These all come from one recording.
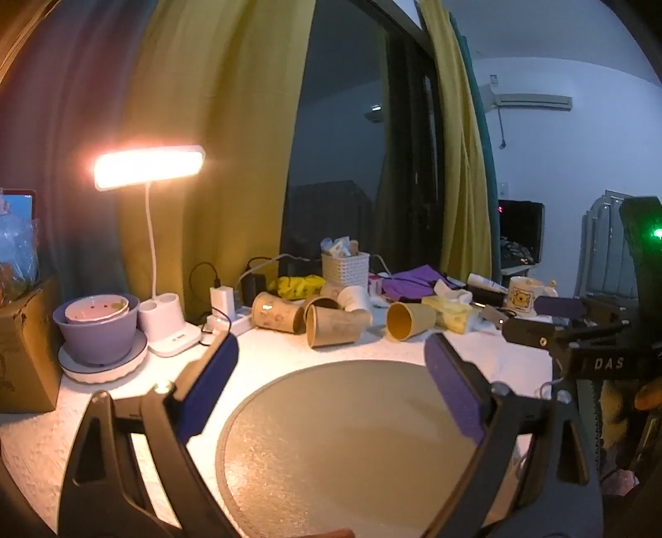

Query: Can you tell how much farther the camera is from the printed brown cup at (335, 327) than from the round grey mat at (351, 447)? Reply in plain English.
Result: With the round grey mat at (351, 447) set to zero depth, the printed brown cup at (335, 327) sits at 19.7 centimeters.
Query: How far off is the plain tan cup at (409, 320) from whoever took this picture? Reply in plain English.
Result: The depth of the plain tan cup at (409, 320) is 43.4 centimeters.
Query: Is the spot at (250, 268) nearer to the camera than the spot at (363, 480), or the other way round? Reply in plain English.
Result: Depth-wise, of the spot at (363, 480) and the spot at (250, 268), the nearer is the spot at (363, 480).
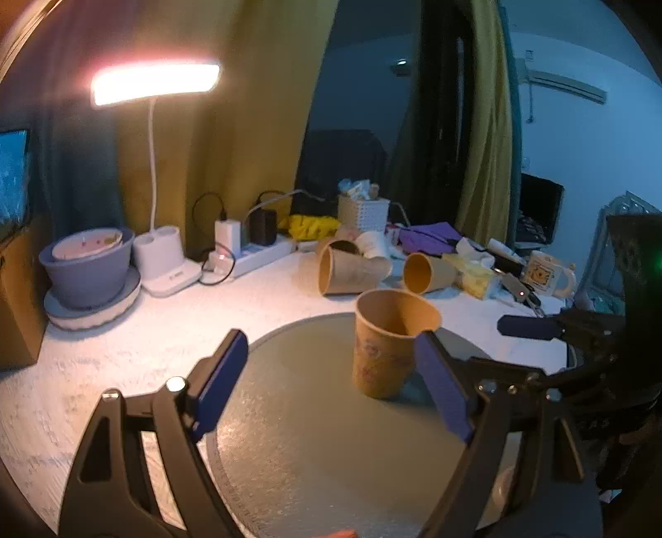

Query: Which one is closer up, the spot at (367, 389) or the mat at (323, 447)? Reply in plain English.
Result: The spot at (367, 389) and the mat at (323, 447) differ in depth, and the closer of them is the mat at (323, 447).
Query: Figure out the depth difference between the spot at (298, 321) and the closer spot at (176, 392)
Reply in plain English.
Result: The depth offset of the spot at (298, 321) relative to the spot at (176, 392) is 24.7 centimeters.
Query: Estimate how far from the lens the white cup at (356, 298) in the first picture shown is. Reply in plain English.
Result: Relative to the camera, the white cup at (356, 298) in the first picture shown sits at a depth of 49.2 centimeters.
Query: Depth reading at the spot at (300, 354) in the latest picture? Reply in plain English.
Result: The spot at (300, 354) in the latest picture appears at a camera distance of 25.5 centimeters.
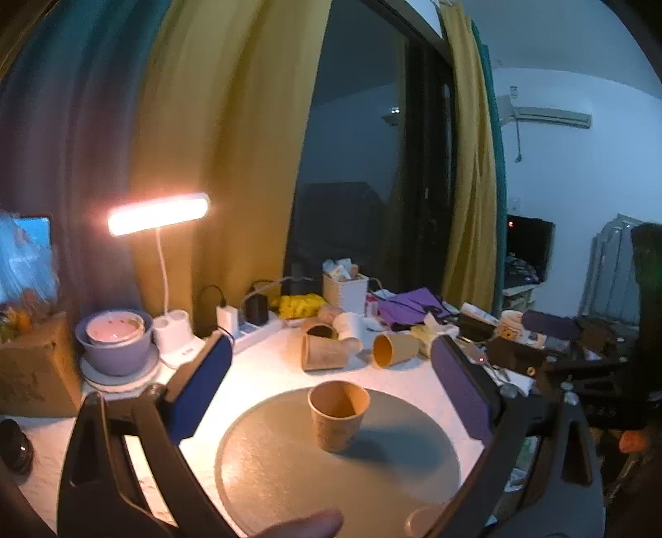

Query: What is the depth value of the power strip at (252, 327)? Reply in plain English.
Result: By my estimate, the power strip at (252, 327) is 55.3 centimeters from the camera.
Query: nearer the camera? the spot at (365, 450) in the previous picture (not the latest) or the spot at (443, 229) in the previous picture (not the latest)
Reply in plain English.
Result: Of the spot at (365, 450) in the previous picture (not the latest) and the spot at (443, 229) in the previous picture (not the latest), the one in front from the camera's view is the spot at (365, 450) in the previous picture (not the latest).
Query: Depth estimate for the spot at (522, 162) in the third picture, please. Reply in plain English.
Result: From where the picture was taken, the spot at (522, 162) in the third picture is about 154.0 centimeters away.
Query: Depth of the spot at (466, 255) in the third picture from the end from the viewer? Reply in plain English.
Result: The spot at (466, 255) in the third picture from the end is at a depth of 112.7 centimeters.
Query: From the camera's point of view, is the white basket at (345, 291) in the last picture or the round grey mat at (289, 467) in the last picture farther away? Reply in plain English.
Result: Of the round grey mat at (289, 467) in the last picture and the white basket at (345, 291) in the last picture, the camera is farther from the white basket.
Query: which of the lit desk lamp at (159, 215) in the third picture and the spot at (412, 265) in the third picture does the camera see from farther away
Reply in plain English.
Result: From the camera's viewpoint, the farther of the lit desk lamp at (159, 215) in the third picture and the spot at (412, 265) in the third picture is the spot at (412, 265) in the third picture.
